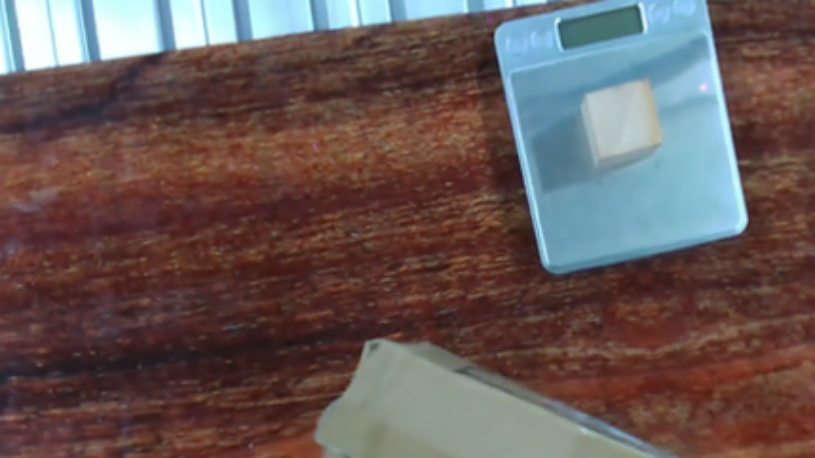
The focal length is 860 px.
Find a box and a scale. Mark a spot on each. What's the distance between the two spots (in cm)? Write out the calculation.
Box: pixel (458, 451), depth ≈ 28.8 cm
Scale: pixel (606, 63), depth ≈ 43.2 cm
Offset in the image plane ≈ 18.9 cm
Depth offset = 43.2 - 28.8 = 14.4 cm
Total distance = √(offset in the image plane² + depth offset²) = √(18.9² + 14.4²) = 23.8 cm
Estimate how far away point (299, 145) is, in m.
0.450
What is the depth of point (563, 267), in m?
0.437
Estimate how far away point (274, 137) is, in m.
0.450
